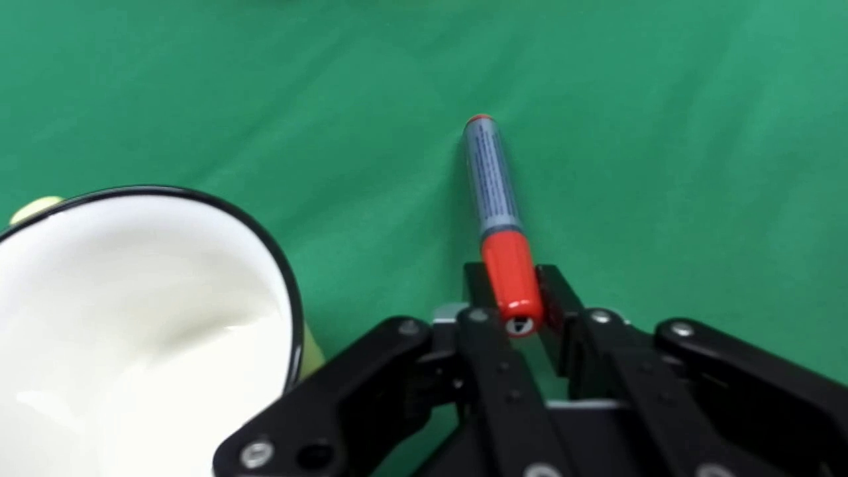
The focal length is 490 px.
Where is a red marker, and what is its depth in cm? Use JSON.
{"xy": [505, 247], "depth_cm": 17.5}
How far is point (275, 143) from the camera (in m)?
0.256
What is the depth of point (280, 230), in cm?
23.0
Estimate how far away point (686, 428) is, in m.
0.080
